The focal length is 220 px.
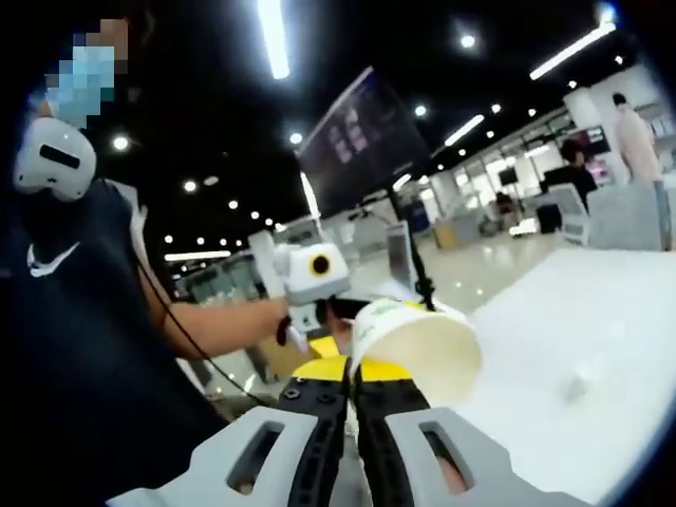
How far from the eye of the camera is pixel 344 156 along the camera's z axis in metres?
0.719

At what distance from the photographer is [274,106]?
213.6 cm

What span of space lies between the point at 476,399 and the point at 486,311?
0.413m

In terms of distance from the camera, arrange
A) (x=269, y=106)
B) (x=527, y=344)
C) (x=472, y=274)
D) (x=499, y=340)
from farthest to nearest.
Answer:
(x=472, y=274)
(x=269, y=106)
(x=499, y=340)
(x=527, y=344)

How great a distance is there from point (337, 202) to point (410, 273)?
1.305 feet

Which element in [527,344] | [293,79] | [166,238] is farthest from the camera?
[166,238]

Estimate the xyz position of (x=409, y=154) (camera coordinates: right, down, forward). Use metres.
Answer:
(0.160, -0.269, 0.532)

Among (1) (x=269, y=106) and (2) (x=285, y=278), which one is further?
(1) (x=269, y=106)

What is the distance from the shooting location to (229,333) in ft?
1.004

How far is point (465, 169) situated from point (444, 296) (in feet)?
13.627

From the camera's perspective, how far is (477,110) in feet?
10.382

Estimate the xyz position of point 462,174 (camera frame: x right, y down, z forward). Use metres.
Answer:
(3.162, -2.277, 5.359)

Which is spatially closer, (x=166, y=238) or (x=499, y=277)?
(x=499, y=277)

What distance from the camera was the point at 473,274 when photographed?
325.6cm

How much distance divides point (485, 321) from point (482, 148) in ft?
20.162

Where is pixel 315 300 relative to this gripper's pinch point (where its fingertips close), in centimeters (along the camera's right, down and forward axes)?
(-5.0, -0.4, 12.9)

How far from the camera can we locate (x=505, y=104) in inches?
113.45

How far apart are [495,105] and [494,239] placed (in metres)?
3.149

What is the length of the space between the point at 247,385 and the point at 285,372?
62.8 centimetres

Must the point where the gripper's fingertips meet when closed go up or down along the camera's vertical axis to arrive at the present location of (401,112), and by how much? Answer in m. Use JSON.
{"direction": "up", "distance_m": 0.435}

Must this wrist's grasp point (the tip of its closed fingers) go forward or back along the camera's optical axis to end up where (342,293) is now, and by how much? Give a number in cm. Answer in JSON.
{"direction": "forward", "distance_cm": 15.0}

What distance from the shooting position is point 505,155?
437.4cm

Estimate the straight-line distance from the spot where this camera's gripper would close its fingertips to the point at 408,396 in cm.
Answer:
5.5

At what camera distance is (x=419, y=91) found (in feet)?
8.420

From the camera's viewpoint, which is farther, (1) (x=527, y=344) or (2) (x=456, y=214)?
(2) (x=456, y=214)

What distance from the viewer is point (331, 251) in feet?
0.849

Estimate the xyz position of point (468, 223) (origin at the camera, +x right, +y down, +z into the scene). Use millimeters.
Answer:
(2910, -806, 4837)
